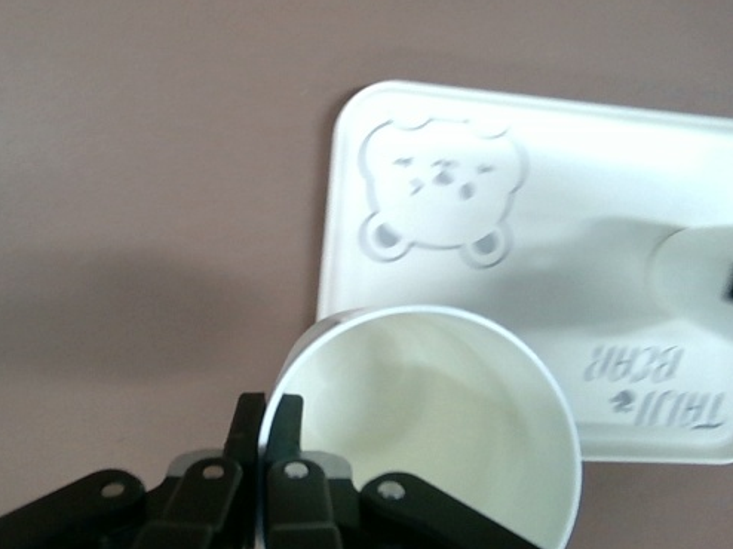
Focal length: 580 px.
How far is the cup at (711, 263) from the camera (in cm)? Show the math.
Physical span ≈ 6.0 cm
Edges: (711, 227), (711, 331)
Apparent span = 331 - 227 = 104 px
Depth = focal length · physical span / apparent span = 580 · 6.0 / 104 = 33.5 cm
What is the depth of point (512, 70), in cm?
34.5
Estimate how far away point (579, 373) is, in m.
0.365
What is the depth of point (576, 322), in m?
0.361
